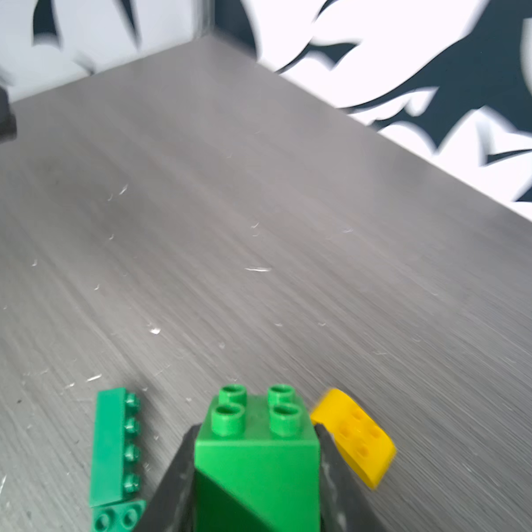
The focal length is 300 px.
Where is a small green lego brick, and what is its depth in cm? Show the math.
Location: (256, 442)
Edges: (194, 458), (319, 458)
Size in the image = 319 - 194 = 125 px
Actual size: about 3.2 cm
Distance = focal length * actual size / size in the image = 300 * 3.2 / 125 = 7.7 cm
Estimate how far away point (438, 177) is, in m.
0.44
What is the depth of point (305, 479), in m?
0.08
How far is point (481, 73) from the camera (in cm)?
41.0
